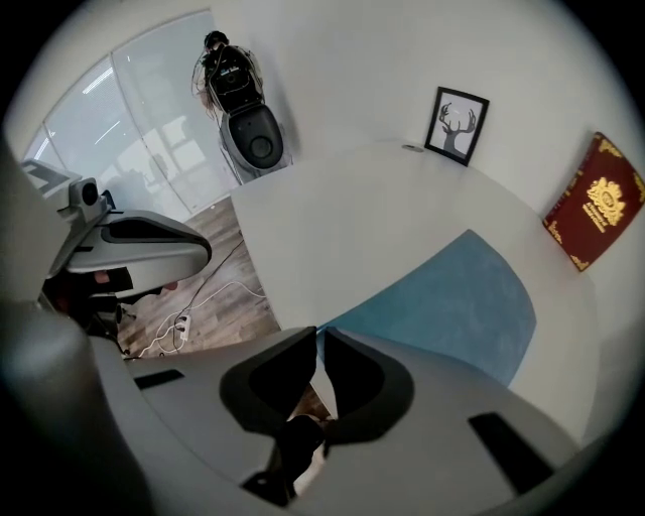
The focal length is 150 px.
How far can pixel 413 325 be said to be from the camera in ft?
0.39

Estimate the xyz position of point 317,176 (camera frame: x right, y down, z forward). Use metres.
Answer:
(-0.009, -0.144, 0.269)

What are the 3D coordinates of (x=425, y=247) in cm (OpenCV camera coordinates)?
(11.7, -0.7, 15.3)

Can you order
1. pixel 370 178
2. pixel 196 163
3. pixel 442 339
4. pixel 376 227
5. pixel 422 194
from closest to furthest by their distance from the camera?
pixel 442 339, pixel 376 227, pixel 422 194, pixel 370 178, pixel 196 163

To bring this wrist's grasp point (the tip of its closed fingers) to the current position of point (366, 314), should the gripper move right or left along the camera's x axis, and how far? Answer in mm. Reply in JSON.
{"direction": "right", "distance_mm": 46}

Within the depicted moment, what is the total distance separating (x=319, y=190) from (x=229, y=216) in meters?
1.91

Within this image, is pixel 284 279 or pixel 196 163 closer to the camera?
pixel 284 279

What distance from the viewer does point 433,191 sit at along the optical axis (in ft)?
0.71

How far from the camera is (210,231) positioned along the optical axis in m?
1.58

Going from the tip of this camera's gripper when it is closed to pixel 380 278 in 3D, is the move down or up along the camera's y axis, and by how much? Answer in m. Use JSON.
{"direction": "up", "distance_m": 0.029}

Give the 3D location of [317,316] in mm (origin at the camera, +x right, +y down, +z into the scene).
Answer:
(-4, 54, 122)

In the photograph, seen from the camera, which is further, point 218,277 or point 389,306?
point 218,277

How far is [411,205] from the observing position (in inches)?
7.79

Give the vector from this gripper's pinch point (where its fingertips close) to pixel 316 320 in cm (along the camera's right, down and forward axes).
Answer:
(0.2, 0.3, 1.4)

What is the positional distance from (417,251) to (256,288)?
1175 millimetres

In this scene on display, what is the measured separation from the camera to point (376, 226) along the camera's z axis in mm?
178

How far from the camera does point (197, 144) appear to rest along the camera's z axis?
1.22 m

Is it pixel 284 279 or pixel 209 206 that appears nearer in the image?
pixel 284 279

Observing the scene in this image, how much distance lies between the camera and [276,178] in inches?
11.18

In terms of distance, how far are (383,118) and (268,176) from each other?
50.6cm

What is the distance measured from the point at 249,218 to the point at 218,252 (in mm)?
1490

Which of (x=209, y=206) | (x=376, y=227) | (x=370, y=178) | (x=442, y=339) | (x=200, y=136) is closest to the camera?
(x=442, y=339)

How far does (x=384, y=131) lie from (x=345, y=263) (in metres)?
0.61

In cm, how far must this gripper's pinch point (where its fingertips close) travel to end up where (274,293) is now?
5.3

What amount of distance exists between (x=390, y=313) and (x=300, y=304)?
8.1 centimetres

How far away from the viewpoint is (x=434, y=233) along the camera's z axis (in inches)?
6.42

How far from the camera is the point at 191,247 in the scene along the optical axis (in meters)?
0.08
